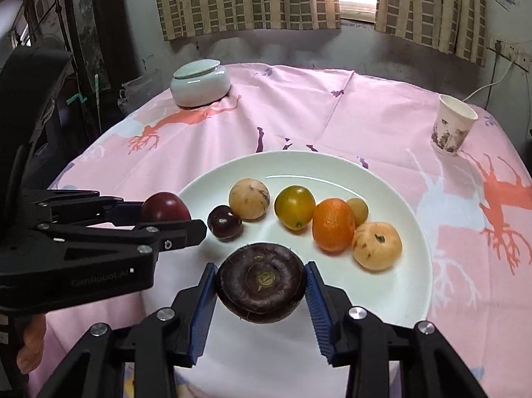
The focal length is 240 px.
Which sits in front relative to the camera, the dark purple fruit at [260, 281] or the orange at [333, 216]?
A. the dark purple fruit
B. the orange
A. the dark purple fruit

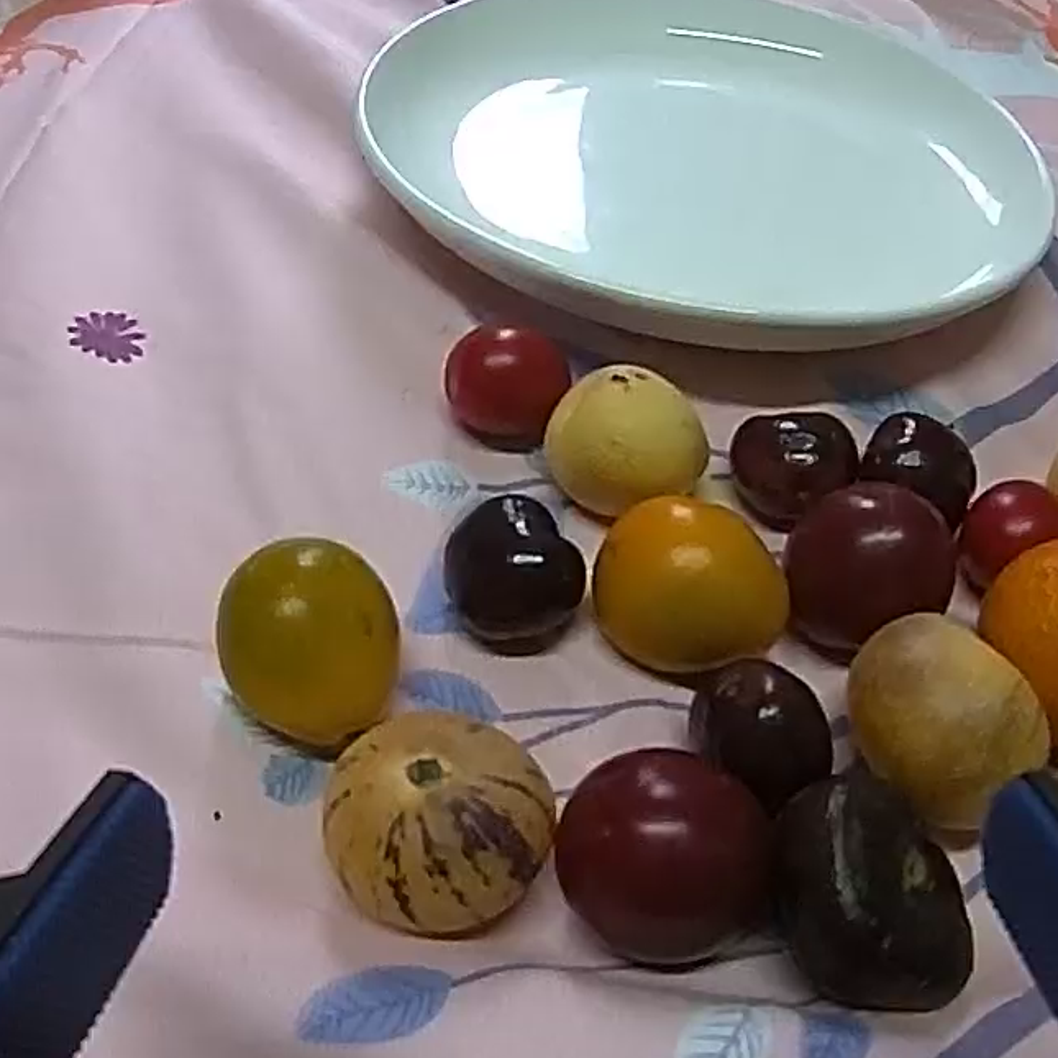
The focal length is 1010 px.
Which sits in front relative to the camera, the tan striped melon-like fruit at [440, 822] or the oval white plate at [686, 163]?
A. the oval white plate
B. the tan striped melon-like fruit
B. the tan striped melon-like fruit

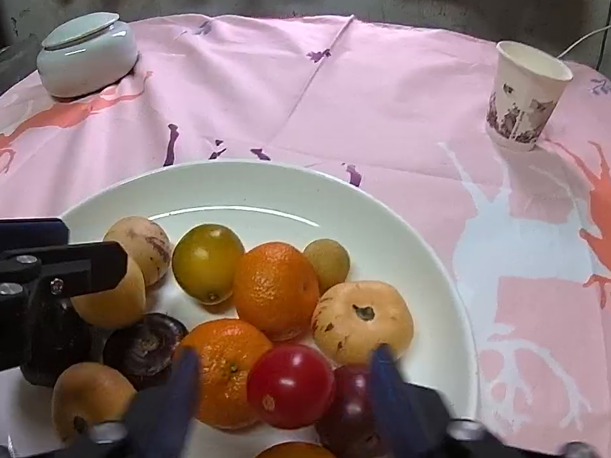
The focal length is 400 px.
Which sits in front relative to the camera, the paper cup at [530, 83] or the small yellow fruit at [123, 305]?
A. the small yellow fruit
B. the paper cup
A. the small yellow fruit

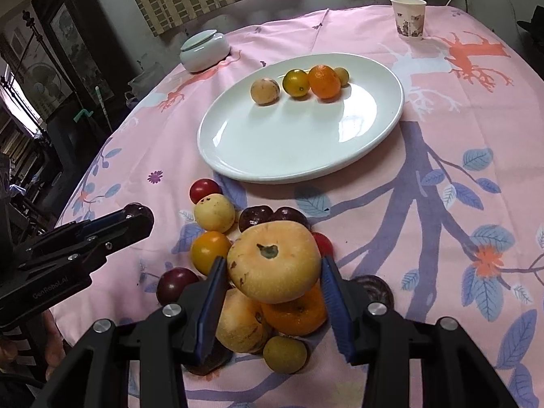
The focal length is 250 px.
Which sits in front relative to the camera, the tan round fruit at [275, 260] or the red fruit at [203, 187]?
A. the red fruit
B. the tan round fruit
B. the tan round fruit

